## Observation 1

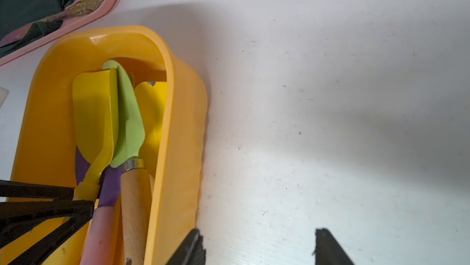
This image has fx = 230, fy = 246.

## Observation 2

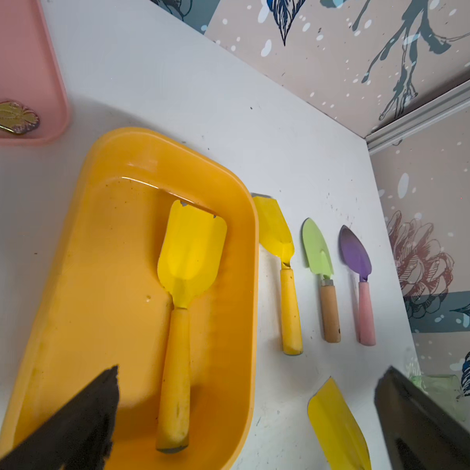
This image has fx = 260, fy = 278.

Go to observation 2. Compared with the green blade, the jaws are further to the left in the image.
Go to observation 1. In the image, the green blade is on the left.
